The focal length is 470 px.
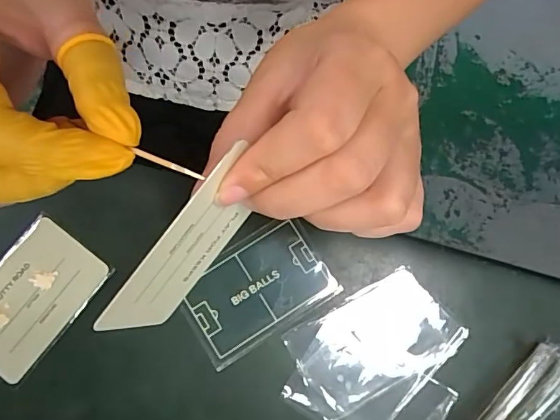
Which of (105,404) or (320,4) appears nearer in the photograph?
(105,404)

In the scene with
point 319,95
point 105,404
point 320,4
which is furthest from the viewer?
point 320,4

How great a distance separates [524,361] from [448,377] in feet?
0.147

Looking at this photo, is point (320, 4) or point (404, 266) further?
point (320, 4)

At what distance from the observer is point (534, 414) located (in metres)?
0.255

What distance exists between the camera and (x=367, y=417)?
0.896 feet

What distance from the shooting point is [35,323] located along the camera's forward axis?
273mm

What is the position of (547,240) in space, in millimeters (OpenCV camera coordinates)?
(606, 68, 1077)

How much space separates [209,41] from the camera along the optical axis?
0.369m

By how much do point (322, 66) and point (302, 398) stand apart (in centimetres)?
19.5

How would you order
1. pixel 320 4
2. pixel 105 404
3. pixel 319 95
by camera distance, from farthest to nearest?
pixel 320 4 > pixel 105 404 > pixel 319 95

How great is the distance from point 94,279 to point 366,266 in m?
0.164

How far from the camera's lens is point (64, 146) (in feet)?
0.496

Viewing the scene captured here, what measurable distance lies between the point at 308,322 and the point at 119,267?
119 millimetres

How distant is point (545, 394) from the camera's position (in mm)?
258

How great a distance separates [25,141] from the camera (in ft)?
0.478

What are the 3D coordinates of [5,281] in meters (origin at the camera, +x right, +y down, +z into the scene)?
(-0.163, 0.042, 0.276)

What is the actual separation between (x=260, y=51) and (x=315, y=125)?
9.89 inches

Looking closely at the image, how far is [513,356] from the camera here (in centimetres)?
28.1

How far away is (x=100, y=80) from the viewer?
15.9 cm

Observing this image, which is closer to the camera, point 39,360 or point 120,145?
point 120,145

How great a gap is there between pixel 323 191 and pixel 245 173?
0.028 metres

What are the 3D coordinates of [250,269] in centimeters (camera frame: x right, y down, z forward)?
(-1.8, 3.6, 28.5)
